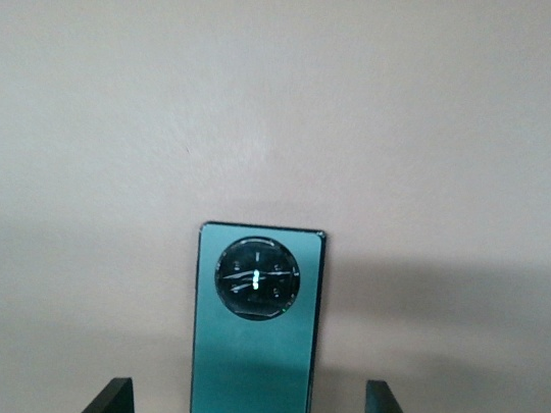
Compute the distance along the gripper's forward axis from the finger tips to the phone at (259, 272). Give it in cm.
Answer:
5.8 cm
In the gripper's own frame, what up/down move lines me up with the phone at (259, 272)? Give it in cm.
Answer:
up: 3.9 cm
